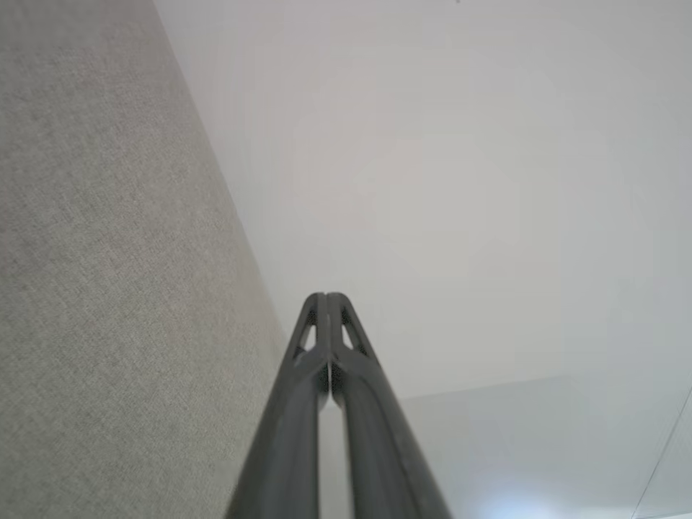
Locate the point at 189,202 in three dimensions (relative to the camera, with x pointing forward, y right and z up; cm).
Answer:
(30.2, -13.7, 5.0)

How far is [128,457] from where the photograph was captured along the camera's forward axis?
0.630 feet

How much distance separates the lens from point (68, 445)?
16.0 cm

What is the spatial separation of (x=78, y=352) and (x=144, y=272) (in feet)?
0.224

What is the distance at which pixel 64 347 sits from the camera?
16.5cm

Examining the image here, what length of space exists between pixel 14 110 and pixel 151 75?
0.156 metres

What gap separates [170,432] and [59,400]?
84 millimetres

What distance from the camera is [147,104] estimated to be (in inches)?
10.62

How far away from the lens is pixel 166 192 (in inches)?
10.62

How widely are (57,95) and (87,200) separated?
61 millimetres

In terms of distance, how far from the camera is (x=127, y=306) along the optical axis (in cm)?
20.7

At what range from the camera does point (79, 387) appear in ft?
0.554

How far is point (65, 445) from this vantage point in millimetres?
159

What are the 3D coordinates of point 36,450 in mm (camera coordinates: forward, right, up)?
(146, -134, -84)

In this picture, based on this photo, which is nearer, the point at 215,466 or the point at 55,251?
the point at 55,251

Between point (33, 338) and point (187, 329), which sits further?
point (187, 329)

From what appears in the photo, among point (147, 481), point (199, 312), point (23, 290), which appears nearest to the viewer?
point (23, 290)

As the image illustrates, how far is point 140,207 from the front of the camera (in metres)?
0.235

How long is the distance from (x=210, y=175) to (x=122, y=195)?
0.150 m

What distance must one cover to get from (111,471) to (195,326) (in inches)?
4.33

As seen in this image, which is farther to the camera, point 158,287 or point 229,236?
point 229,236

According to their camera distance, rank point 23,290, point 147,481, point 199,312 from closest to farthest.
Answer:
point 23,290 < point 147,481 < point 199,312

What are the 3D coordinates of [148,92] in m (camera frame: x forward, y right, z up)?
(0.276, -0.162, 0.137)
